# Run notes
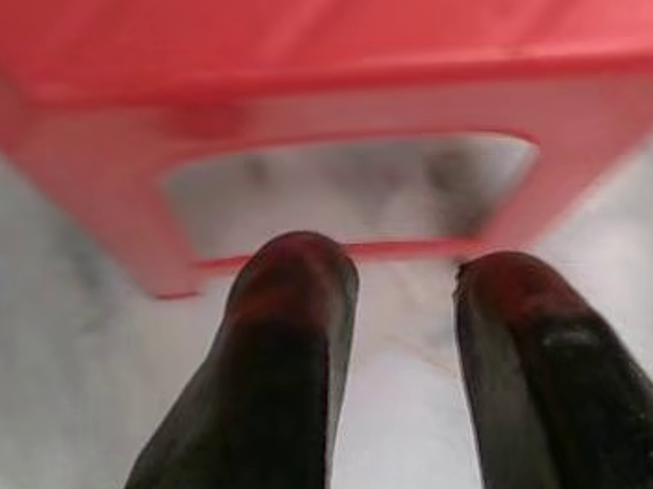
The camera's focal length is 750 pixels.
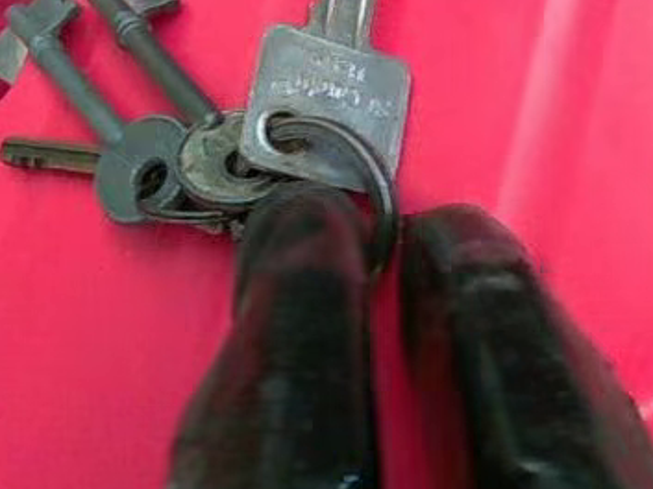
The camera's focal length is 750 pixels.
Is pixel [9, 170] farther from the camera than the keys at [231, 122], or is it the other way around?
pixel [9, 170]

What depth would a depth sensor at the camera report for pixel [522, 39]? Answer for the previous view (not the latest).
21.1 cm

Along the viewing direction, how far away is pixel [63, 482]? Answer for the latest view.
10.9 cm

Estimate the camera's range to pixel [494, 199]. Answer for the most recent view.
10.4 cm

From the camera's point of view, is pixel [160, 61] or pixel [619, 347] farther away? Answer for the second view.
pixel [160, 61]

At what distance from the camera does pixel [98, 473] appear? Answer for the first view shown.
60.9 cm

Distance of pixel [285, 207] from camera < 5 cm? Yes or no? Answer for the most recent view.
no

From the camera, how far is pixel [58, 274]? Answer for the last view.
12.1 cm

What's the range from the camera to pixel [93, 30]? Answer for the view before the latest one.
21.1 cm

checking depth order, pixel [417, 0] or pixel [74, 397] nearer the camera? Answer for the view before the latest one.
pixel [417, 0]

